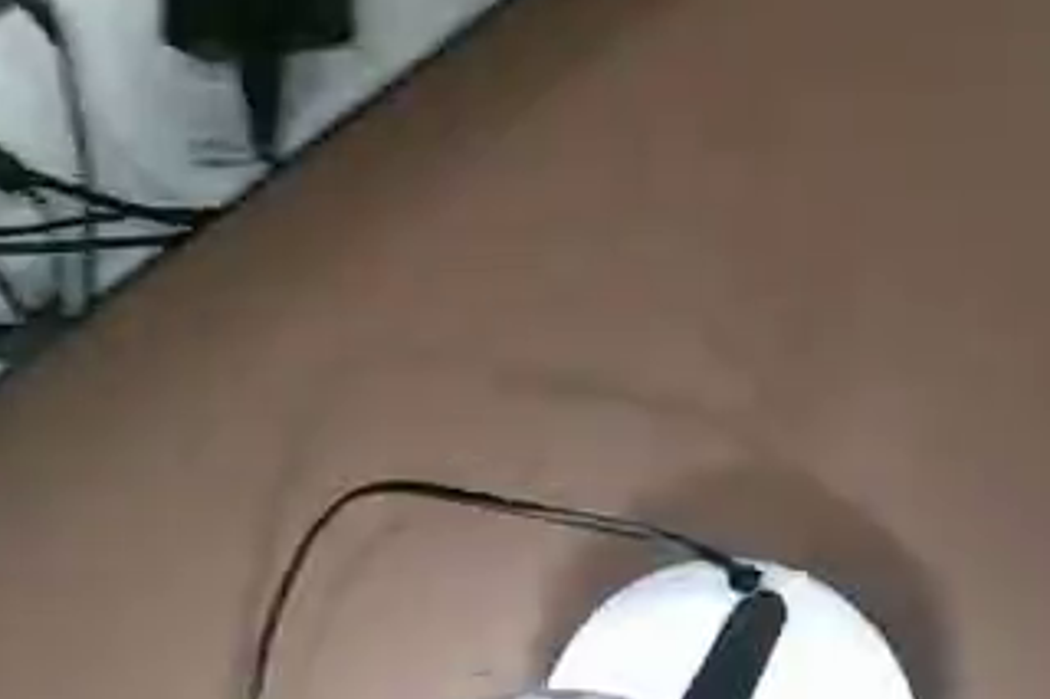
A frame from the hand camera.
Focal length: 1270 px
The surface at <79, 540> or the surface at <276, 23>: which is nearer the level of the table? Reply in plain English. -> The one that's lower is the surface at <79, 540>.
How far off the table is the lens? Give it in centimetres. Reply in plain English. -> The camera is 54.5 centimeters above the table.
